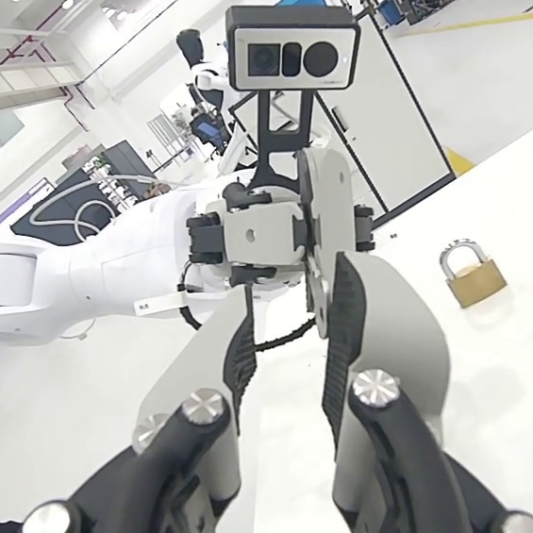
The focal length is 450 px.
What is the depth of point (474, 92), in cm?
303.9
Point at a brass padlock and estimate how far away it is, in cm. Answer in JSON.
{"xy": [479, 280], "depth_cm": 40.1}
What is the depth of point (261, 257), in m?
0.222
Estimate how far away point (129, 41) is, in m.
6.215
